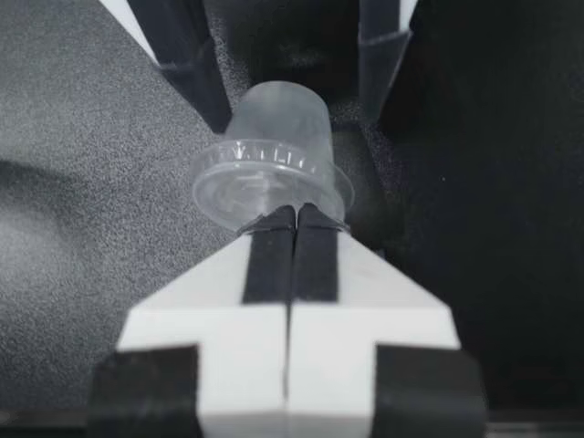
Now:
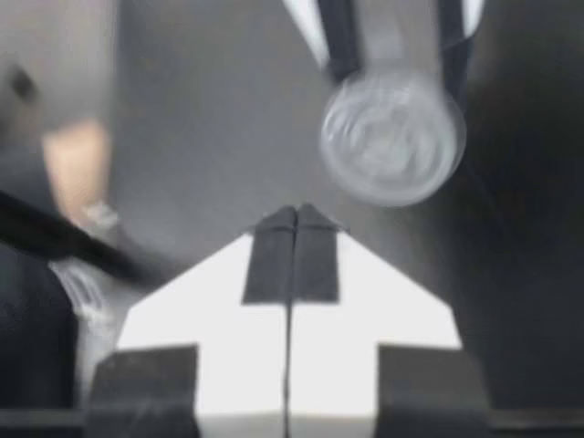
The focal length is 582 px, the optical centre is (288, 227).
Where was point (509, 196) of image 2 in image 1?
[488, 74]
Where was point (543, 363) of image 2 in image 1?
[531, 334]
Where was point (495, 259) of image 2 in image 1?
[464, 174]
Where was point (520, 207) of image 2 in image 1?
[505, 92]
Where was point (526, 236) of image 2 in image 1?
[513, 139]
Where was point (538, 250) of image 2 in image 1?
[530, 161]
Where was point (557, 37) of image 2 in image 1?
out of view
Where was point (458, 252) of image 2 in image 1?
[408, 161]
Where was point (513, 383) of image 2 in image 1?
[486, 363]
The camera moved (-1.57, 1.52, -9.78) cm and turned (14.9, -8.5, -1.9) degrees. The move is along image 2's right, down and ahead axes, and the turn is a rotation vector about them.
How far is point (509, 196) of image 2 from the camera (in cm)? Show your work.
Match in image 1: (488, 74)
Lens distortion: small
Without the rotation = (488, 74) rotated by (-14.9, 8.5, 1.9) degrees = (585, 233)
Parallax in x = 585 − 509 = 76 px
Pixels from centre = 585 − 288 = 297 px
Depth = (focal length × move right − pixels from centre × move ahead) ÷ parallax = (582 × (-1.57) − 297 × (-9.78)) ÷ 76 = (-913.74 − (-2904.66)) ÷ 76 = 1990.92 ÷ 76 = 26.2 cm
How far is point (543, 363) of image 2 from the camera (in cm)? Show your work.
Match in image 1: (531, 334)
Lens distortion: small
Without the rotation = (531, 334) rotated by (-14.9, 8.5, 1.9) degrees = (663, 531)
Parallax in y = 531 − 363 = 168 px
Pixels from centre = 531 − 227 = 304 px
Depth = (focal length × move down − pixels from centre × move ahead) ÷ parallax = (582 × 1.52 − 304 × (-9.78)) ÷ 168 = (884.64 − (-2973.12)) ÷ 168 = 3857.76 ÷ 168 = 23.0 cm
